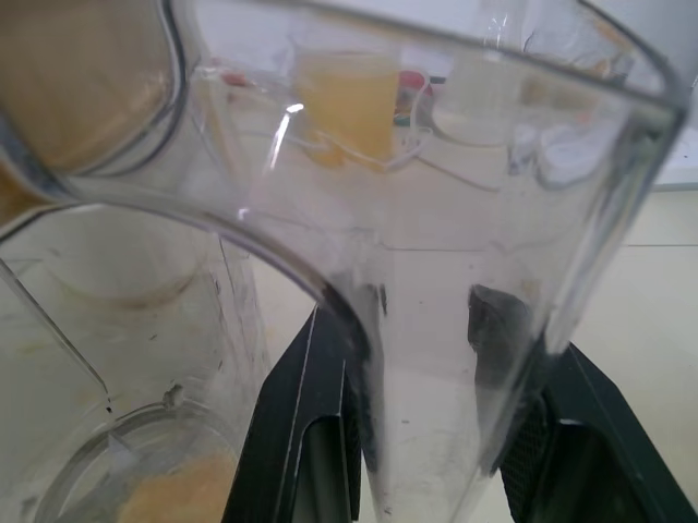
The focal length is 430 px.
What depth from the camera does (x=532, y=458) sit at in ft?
0.210

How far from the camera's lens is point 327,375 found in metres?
0.067

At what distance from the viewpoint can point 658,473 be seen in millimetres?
62

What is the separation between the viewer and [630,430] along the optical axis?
6.6 centimetres

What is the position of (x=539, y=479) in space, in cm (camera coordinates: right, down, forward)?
(2.9, 3.3, 6.4)

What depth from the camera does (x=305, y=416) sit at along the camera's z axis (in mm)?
61

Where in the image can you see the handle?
(425, 272)

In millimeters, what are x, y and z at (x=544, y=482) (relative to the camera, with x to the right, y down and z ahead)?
(30, 33, 64)

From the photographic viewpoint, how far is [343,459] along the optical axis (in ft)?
0.205

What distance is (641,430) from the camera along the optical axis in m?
0.068

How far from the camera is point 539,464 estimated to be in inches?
2.47
